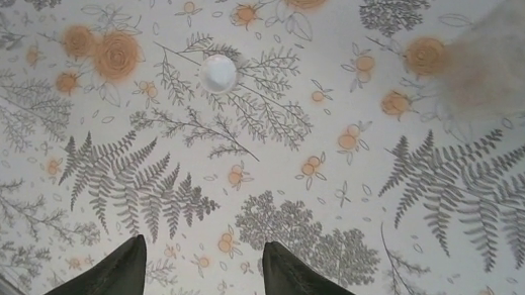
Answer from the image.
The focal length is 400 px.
Width-wise, the white cap comes in at 2.9 cm.
The depth of the white cap is 33.5 cm.
